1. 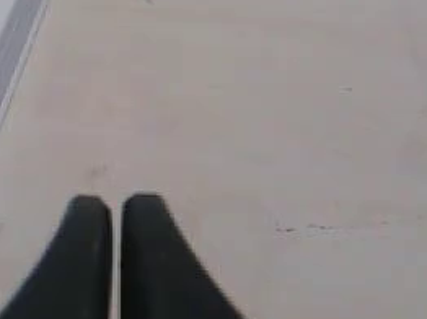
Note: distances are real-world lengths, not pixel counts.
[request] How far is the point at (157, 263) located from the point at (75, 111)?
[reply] Close to 29.9 centimeters.
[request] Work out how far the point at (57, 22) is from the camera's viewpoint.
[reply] The camera is 44.5 centimeters from the point at (57, 22).
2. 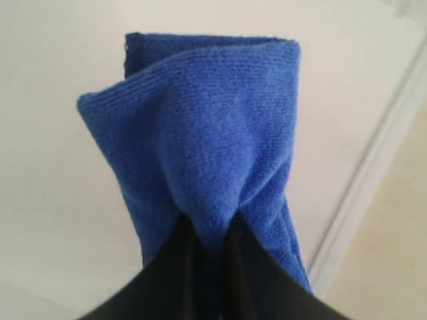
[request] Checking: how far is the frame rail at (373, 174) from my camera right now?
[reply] Close to 20.1 centimeters.
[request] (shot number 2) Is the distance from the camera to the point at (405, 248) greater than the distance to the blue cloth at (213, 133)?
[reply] yes
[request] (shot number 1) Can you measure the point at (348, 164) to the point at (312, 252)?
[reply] About 5.8 centimeters apart.
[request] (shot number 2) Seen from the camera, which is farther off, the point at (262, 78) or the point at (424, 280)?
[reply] The point at (424, 280), I'd say.
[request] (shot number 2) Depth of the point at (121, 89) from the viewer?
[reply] About 9.8 centimeters from the camera.
